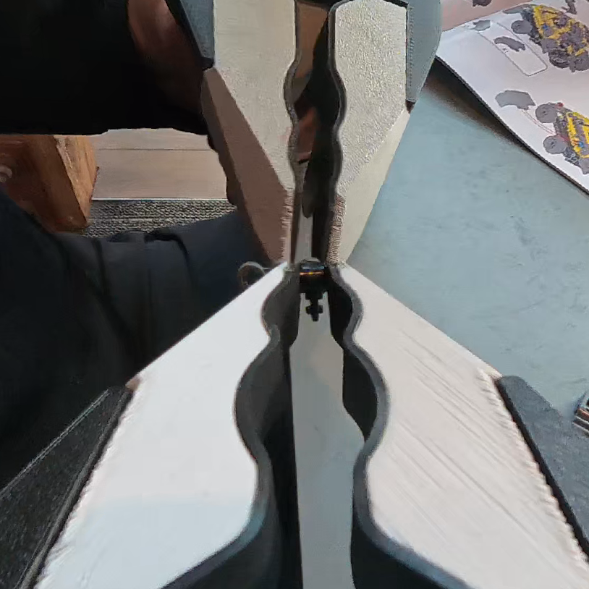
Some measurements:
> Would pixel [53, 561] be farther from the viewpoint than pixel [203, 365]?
no
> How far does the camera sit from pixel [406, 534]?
Looks like 0.069 m.
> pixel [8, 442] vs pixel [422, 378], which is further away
Pixel [8, 442] is farther.
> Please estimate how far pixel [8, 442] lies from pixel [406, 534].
Estimated: 0.152 m.
